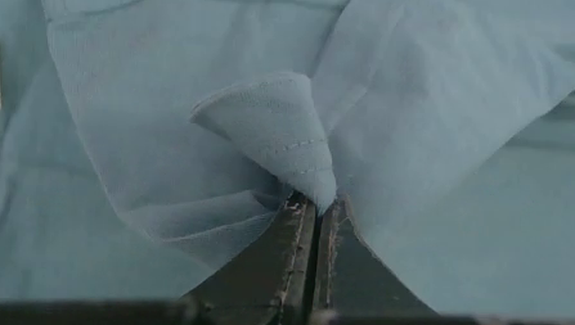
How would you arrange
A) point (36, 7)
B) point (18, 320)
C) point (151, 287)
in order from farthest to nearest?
point (151, 287), point (36, 7), point (18, 320)

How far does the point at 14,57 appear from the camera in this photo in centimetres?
22.6

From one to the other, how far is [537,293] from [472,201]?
7.7 cm

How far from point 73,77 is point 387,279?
0.181m

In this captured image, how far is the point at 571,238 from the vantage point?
0.325 m

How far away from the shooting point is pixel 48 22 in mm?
225

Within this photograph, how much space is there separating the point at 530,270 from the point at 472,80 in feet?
0.408

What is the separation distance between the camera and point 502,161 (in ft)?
0.998

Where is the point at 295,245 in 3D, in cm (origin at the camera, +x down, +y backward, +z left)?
(1.5, -10.2, -0.2)

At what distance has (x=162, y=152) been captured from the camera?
0.235m

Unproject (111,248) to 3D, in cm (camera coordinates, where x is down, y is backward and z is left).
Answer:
(3.6, -24.5, 7.4)

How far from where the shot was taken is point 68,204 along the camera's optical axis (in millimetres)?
238

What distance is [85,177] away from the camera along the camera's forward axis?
0.784 ft

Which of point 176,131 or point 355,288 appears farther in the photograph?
point 176,131

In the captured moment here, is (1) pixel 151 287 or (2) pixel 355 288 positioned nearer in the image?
(2) pixel 355 288

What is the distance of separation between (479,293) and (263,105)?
218 millimetres

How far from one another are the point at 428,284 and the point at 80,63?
20.3 cm

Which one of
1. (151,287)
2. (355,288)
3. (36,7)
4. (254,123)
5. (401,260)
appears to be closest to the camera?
(355,288)

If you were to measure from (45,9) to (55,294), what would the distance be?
0.377 feet

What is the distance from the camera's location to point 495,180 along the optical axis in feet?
0.996

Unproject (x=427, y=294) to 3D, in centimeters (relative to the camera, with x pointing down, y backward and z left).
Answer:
(7.2, -29.8, -7.6)

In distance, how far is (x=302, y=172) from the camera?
0.467 ft

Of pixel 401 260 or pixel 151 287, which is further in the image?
pixel 401 260
